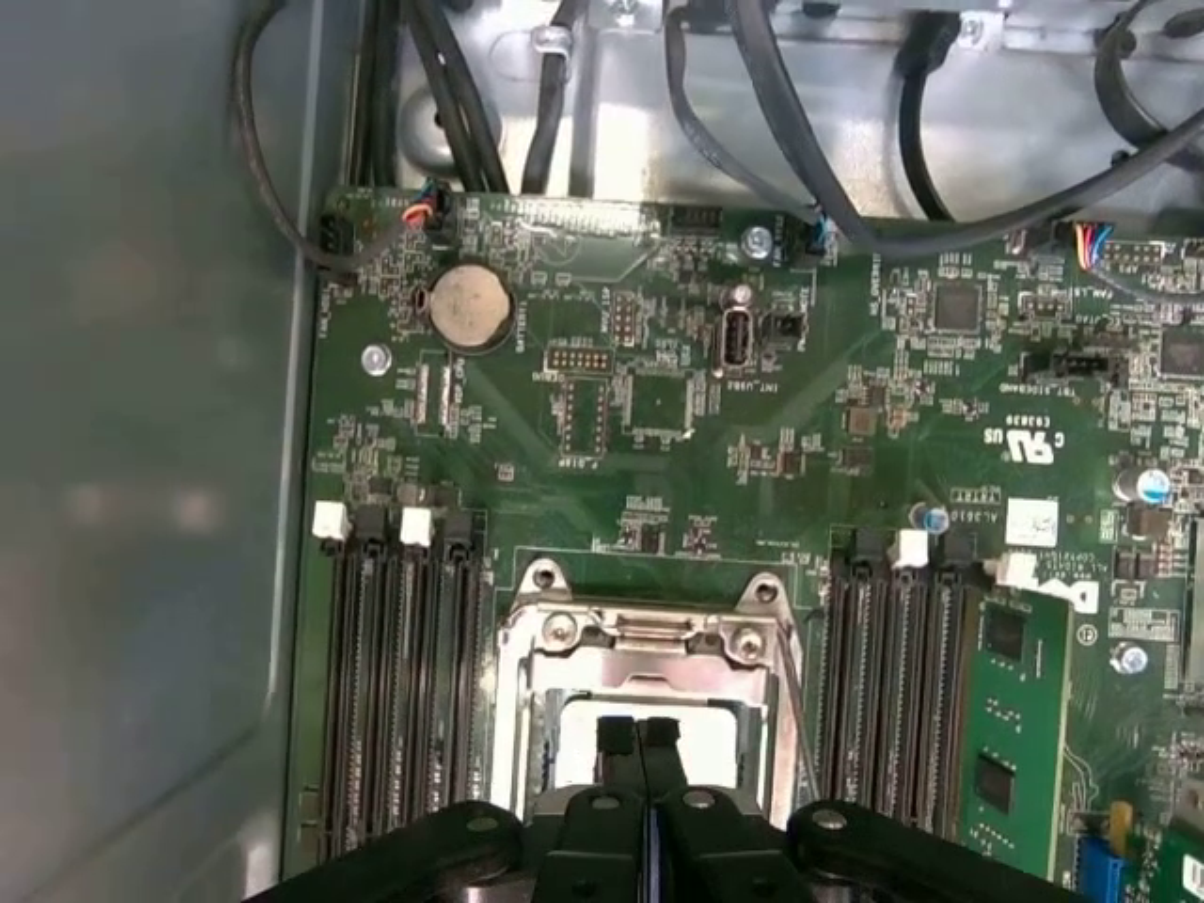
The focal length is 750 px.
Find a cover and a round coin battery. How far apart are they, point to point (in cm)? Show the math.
Cover: pixel (640, 631), depth ≈ 18.3 cm
Round coin battery: pixel (471, 303), depth ≈ 18.3 cm
Gap across the image ≈ 9.0 cm
Depth gap = 18.3 - 18.3 = 0.0 cm
Total distance = sqrt(gap across the image^2 + depth gap^2) = sqrt(9.0^2 + 0.0^2) = 9.0 cm
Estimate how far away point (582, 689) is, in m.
0.18
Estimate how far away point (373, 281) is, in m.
0.19
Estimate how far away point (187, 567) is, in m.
0.14
